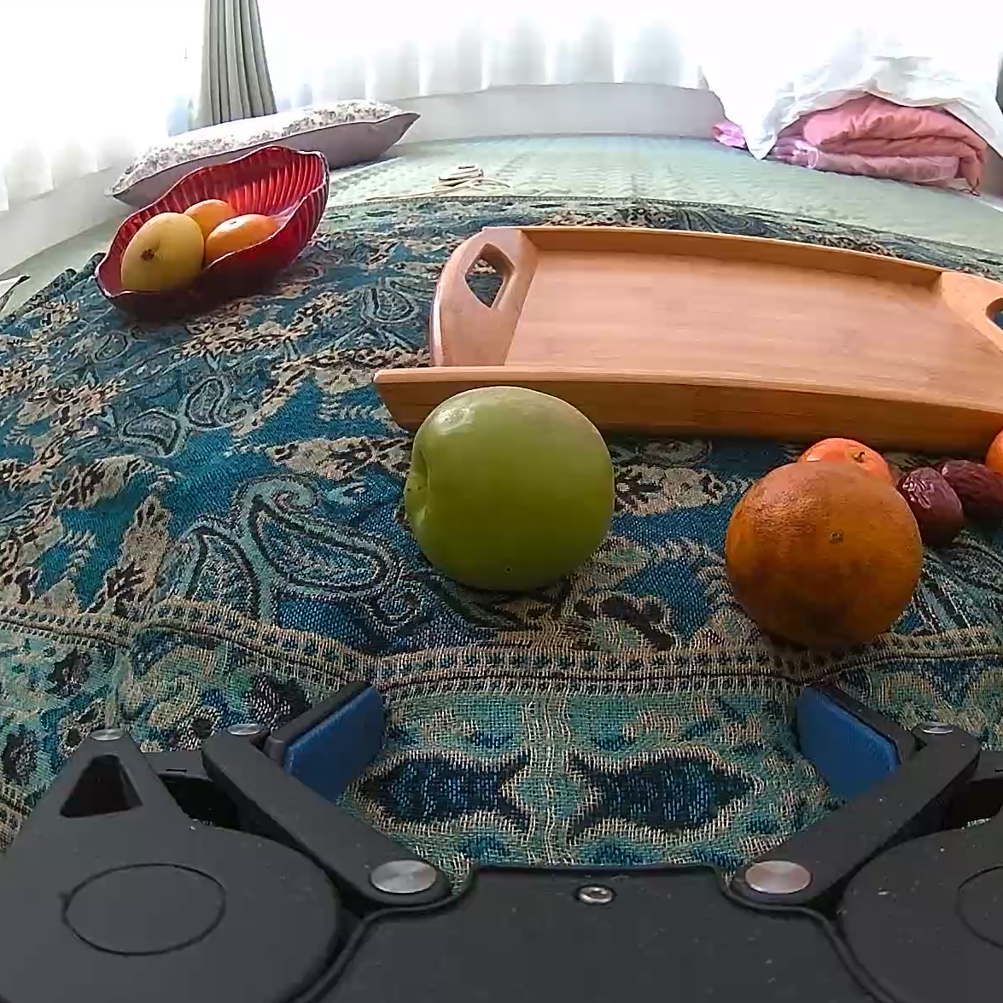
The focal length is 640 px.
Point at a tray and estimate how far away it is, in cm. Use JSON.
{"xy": [666, 333], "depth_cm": 30.4}
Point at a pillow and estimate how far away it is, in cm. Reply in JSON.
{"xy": [348, 132], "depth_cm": 105.6}
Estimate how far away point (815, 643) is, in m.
0.16
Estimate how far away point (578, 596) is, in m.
0.17
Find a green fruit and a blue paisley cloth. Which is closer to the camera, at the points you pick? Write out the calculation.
Green fruit: pixel (510, 495), depth ~ 15.3 cm
Blue paisley cloth: pixel (163, 537), depth ~ 18.5 cm
Compare the depths: 15.3 < 18.5
Answer: green fruit
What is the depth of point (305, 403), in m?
0.25
